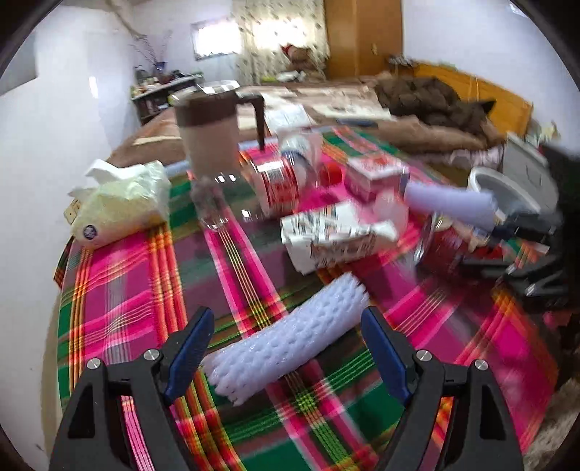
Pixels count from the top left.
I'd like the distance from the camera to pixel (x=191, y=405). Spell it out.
Twelve centimetres
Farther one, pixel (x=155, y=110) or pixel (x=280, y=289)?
Pixel (x=155, y=110)
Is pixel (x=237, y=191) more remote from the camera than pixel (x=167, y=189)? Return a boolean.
False
